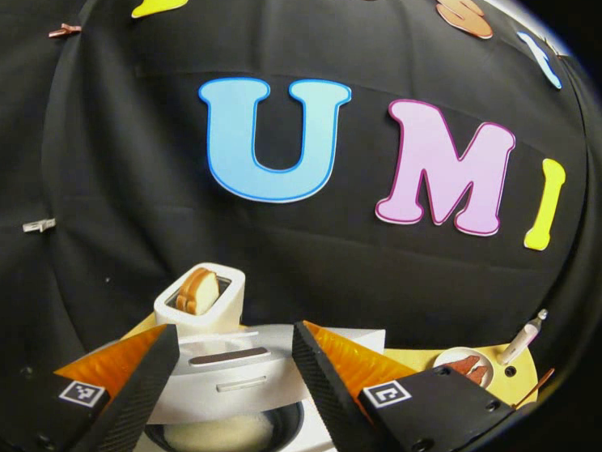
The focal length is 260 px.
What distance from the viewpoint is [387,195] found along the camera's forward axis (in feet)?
1.753

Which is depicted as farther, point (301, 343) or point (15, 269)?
point (15, 269)

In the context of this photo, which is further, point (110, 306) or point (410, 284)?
point (110, 306)

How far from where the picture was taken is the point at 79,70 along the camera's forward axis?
41.6 cm

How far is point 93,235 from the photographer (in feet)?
1.883

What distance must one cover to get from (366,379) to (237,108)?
1.862ft

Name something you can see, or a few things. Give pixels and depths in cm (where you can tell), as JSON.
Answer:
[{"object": "cooker", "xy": [231, 377]}, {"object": "toaster", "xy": [199, 297], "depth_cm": 39.4}]

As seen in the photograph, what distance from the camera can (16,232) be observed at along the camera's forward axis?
1.272ft

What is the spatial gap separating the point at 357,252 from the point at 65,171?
0.834m

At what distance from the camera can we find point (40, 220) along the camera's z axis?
47.5 centimetres

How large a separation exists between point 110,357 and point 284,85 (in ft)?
1.884

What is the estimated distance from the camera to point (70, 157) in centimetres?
49.4

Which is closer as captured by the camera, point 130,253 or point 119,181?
point 119,181

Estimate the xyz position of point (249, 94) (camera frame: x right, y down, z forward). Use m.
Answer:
(-0.094, -0.323, 0.487)

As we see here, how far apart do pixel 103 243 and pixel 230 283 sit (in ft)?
1.436

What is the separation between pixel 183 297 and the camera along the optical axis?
1.265ft

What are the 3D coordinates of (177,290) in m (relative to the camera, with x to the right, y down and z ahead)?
(-0.226, 0.142, 0.434)

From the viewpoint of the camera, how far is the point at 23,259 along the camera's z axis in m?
0.416
